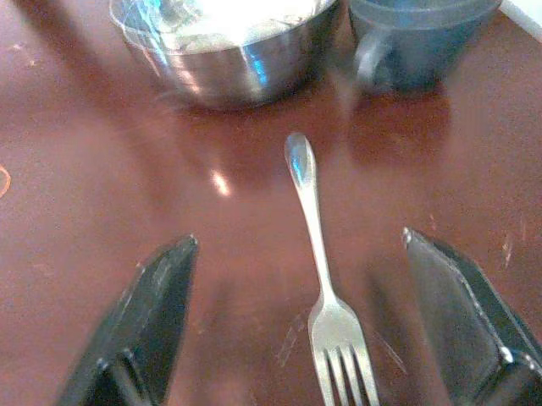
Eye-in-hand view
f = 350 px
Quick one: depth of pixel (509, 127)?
21.0 centimetres

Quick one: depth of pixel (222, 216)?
20.7 centimetres

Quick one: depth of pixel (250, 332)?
16.3 centimetres

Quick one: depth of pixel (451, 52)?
20.3 centimetres

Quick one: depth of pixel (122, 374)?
6.3 centimetres

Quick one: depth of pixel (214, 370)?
15.6 centimetres

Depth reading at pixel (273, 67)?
22.1 centimetres

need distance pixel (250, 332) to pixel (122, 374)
10.6 centimetres

